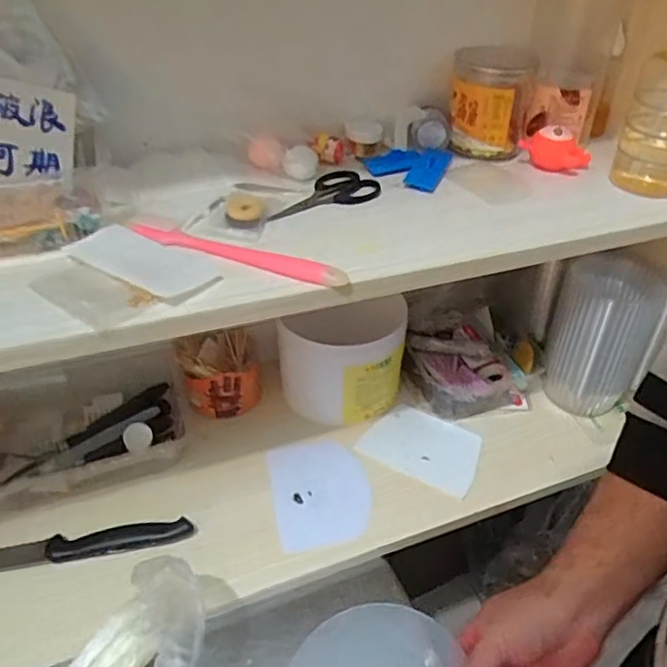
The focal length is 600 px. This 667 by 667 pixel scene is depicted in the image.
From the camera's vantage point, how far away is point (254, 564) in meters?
0.538

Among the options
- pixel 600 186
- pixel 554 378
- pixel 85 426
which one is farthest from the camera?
pixel 554 378

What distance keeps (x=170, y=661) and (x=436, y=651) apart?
199 millimetres

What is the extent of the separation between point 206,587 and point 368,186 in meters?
0.385

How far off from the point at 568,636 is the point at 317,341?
34.6 centimetres

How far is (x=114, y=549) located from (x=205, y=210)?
31.1 centimetres

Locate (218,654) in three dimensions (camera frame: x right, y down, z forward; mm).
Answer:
(-95, 265, 493)

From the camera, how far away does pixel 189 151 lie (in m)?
0.564

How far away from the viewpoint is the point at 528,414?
27.56 inches

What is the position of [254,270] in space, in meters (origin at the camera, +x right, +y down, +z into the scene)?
(-0.057, -0.045, 0.439)

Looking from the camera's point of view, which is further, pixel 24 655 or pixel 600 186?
pixel 600 186

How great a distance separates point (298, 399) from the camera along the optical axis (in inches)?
27.49

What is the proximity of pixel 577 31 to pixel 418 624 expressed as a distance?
585 mm

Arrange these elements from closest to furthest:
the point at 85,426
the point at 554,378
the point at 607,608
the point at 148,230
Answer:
the point at 607,608, the point at 148,230, the point at 85,426, the point at 554,378

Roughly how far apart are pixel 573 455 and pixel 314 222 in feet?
1.290

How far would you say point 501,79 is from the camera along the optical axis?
0.571 meters

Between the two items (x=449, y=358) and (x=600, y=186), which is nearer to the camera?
(x=600, y=186)

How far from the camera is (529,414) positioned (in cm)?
70.0

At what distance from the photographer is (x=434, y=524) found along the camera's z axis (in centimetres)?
57.0

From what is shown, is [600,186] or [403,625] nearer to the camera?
[403,625]

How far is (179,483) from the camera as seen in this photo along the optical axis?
0.605m

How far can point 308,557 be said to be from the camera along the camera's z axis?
54.5 cm

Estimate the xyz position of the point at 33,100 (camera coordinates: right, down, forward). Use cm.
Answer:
(-22.2, -17.3, 46.6)
